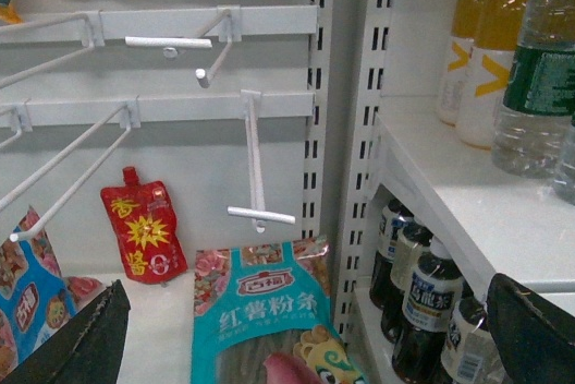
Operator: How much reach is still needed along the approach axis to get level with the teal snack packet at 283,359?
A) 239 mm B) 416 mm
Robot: A
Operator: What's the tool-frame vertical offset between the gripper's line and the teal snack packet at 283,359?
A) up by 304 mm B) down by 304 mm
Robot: B
